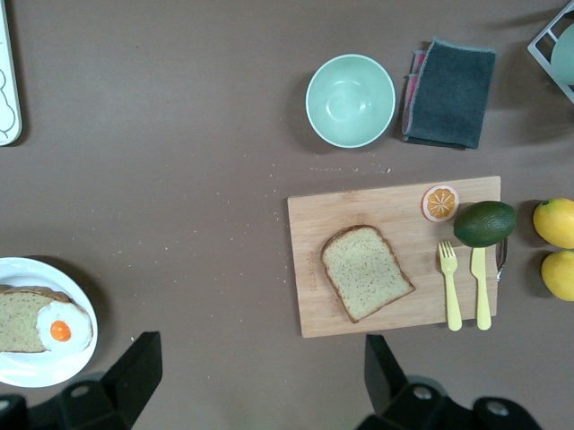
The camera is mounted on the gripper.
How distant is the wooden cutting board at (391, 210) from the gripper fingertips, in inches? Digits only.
16.2
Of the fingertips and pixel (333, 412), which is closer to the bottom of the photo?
pixel (333, 412)
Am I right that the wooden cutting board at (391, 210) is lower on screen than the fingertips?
no
